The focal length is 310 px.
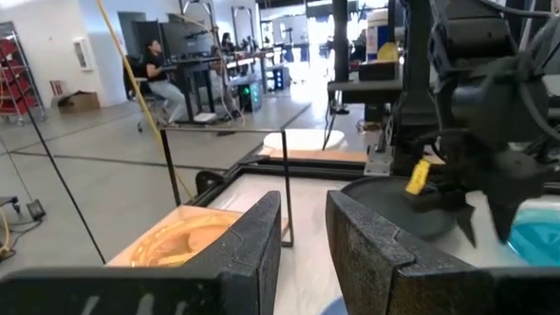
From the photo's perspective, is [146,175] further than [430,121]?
Yes

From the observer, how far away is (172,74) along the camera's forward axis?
3862 mm

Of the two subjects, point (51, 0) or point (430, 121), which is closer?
point (430, 121)

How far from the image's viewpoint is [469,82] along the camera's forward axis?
0.297 meters

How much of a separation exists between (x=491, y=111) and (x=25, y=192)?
355.9 centimetres

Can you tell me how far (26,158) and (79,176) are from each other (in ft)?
4.293

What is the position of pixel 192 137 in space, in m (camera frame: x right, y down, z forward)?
(-1.132, -0.263, 3.949)

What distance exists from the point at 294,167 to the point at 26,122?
620.9cm

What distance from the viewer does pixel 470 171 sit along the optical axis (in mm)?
344

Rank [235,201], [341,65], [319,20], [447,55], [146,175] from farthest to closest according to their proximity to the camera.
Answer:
[319,20]
[146,175]
[341,65]
[235,201]
[447,55]

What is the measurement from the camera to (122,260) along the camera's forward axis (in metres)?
0.396

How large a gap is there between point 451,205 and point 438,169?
0.048 metres

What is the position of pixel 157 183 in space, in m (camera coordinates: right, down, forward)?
(-1.099, 0.233, 2.733)

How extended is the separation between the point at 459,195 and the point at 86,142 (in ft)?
15.407

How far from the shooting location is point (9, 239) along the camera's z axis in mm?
2070

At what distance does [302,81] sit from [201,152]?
7.194 feet

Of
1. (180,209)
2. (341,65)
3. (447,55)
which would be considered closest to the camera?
(447,55)

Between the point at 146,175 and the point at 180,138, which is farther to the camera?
the point at 180,138

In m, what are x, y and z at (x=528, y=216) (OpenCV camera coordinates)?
(0.388, 0.093, 0.478)

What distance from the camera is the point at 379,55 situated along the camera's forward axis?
1.062 m

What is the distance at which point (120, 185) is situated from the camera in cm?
278.1

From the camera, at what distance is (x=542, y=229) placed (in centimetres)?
44.6

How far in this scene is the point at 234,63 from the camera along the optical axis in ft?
14.588
